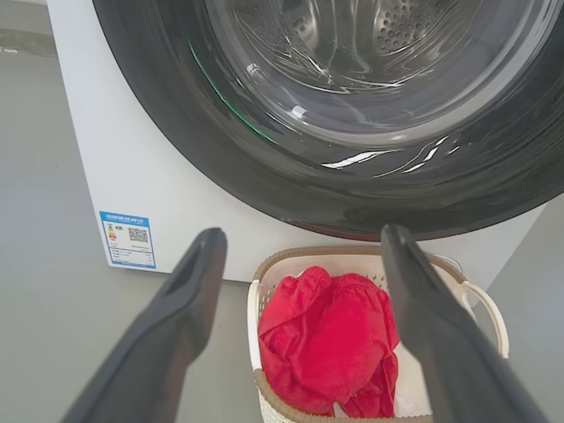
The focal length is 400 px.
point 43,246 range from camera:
28 inches
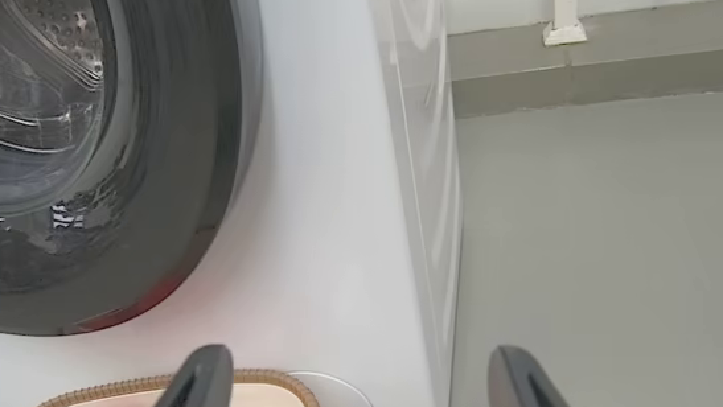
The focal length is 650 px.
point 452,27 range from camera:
57 inches
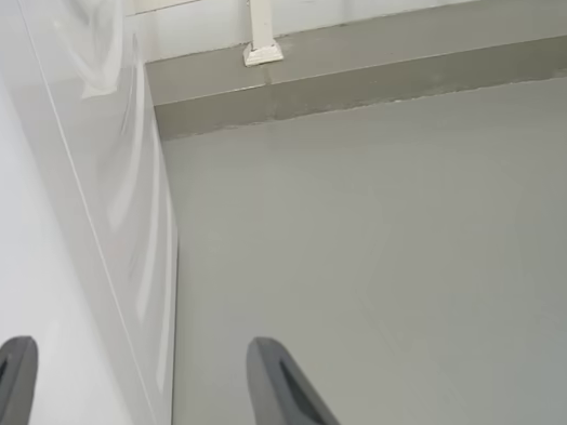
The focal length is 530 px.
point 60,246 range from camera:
11 inches
